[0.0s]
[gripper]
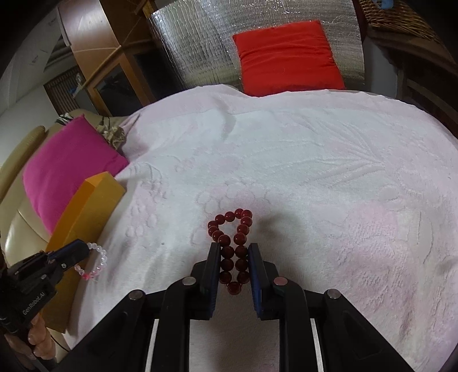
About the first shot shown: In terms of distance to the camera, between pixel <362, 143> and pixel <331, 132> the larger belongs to pixel <331, 132>.
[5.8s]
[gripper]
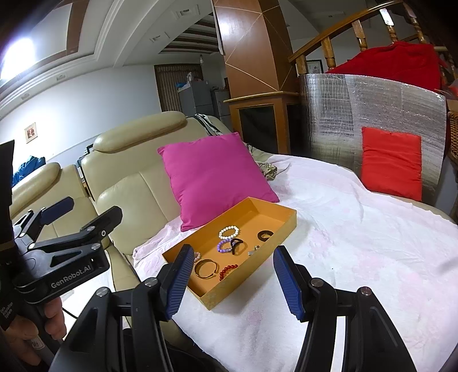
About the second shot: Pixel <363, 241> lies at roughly 401 mm from the camera.
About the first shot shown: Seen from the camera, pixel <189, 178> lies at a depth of 279 mm.
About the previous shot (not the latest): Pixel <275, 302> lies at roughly 64 mm from the camera.
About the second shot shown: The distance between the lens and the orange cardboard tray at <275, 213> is 578 mm.
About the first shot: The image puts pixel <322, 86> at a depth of 475 mm.
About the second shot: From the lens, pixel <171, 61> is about 3402 mm away.
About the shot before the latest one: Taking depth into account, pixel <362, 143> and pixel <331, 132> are 58 mm apart.
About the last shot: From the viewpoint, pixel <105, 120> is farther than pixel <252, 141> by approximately 1650 mm.
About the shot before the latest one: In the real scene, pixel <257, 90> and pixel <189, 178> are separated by 494 mm, point to point.
